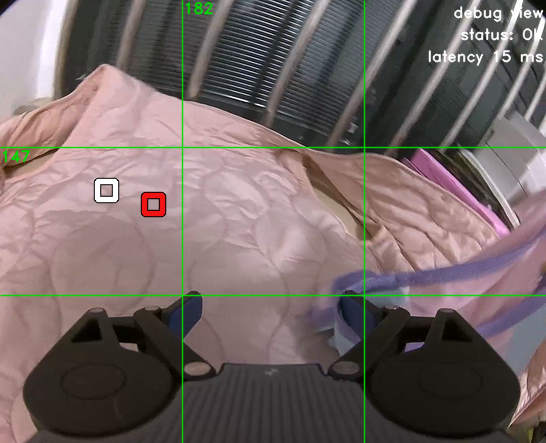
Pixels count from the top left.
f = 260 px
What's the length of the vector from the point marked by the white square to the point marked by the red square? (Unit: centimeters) about 5.5 centimetres
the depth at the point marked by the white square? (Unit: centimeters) about 21.5 centimetres
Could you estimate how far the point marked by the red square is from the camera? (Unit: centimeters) about 23.1 centimetres
